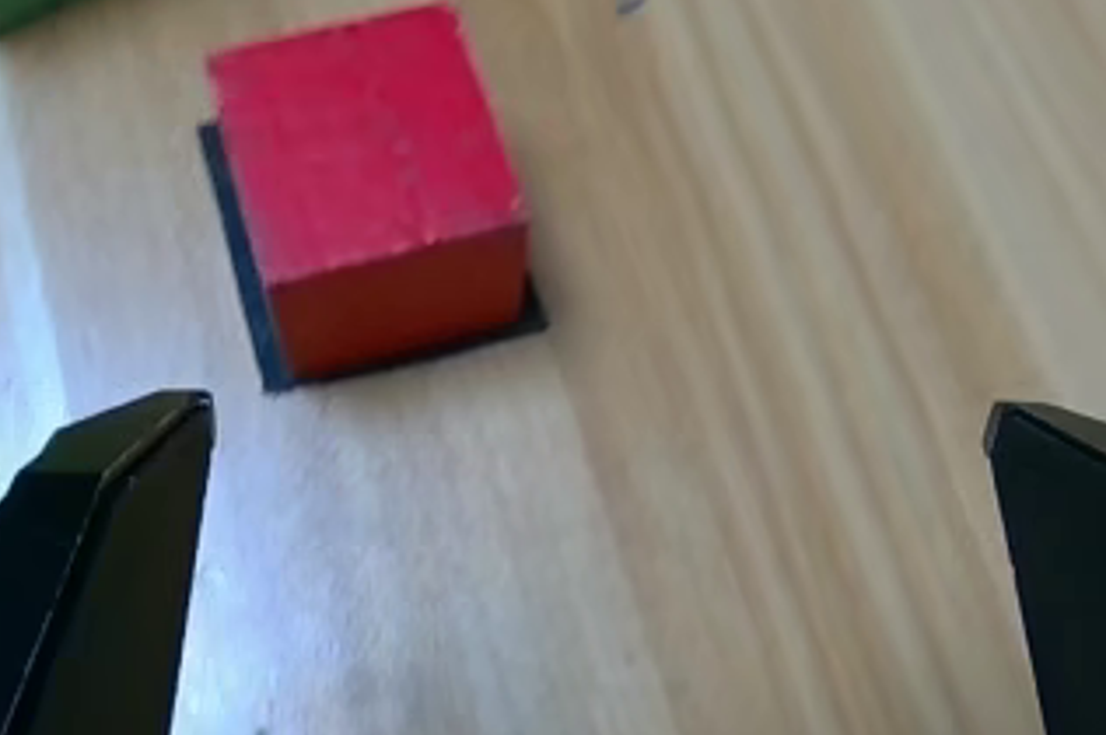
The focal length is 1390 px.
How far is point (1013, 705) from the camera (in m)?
0.219
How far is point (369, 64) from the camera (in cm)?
21.0
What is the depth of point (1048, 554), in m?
0.117
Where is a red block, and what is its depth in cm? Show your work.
Position in the image: (383, 211)
Edges: (332, 29), (422, 349)
Span in the image = √((422 − 332)² + (349 − 29)²) = 332 px
Actual span ≈ 5.3 cm
Depth = focal length × actual span / span in the image = 1390 × 5.3 / 332 = 22.2 cm
